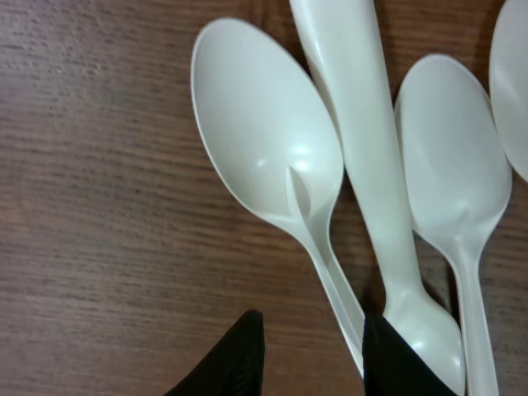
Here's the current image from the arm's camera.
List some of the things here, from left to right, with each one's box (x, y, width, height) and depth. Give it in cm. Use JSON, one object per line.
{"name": "white plastic spoon", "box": [191, 19, 173, 354], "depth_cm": 10.2}
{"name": "white plastic spoon", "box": [290, 0, 175, 395], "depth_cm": 9.7}
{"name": "white plastic spoon", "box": [395, 55, 117, 341], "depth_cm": 11.0}

